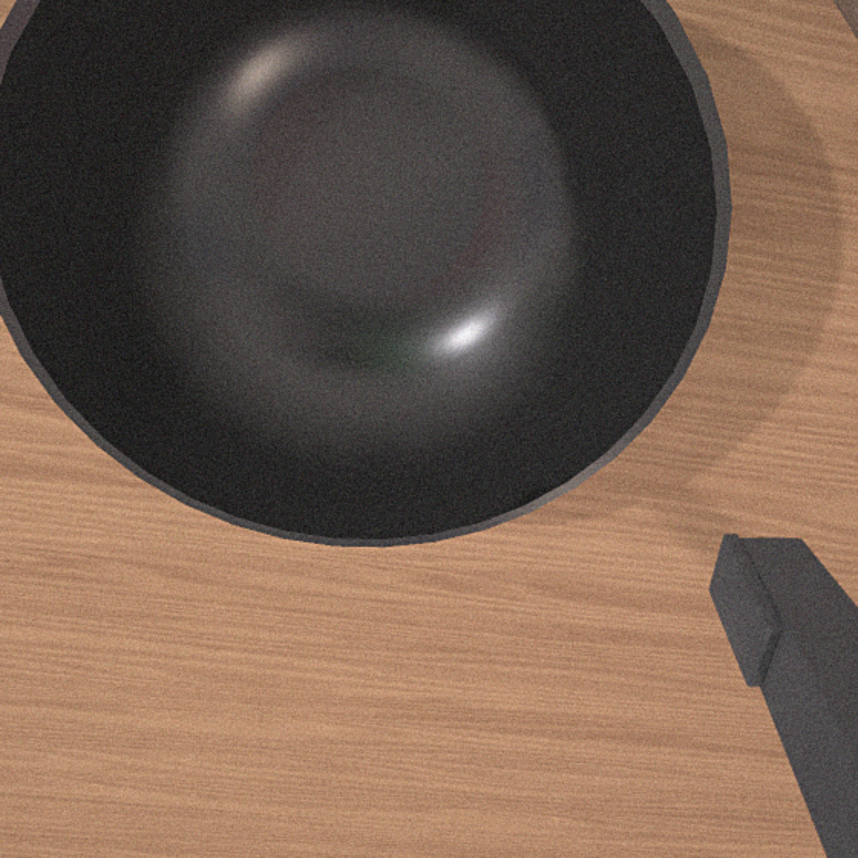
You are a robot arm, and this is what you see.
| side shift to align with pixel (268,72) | Left: 2.8 cm |
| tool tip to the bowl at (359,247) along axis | 14.4 cm |
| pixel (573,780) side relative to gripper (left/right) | Right |
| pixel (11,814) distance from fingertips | 41.2 cm |
